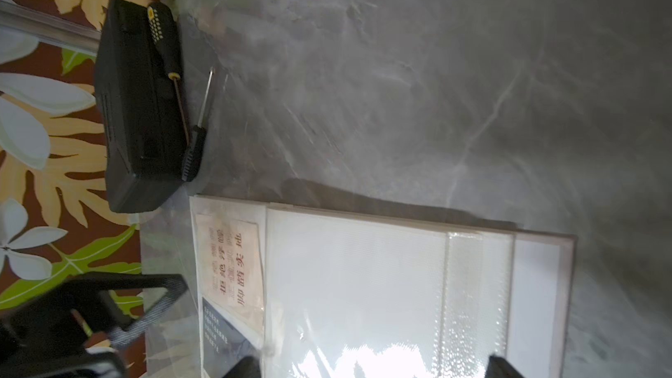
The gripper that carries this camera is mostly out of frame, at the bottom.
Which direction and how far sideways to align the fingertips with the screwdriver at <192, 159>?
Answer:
I'd say 22.7 centimetres to the left.
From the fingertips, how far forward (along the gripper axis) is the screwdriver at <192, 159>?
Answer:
Estimated 27.6 centimetres.
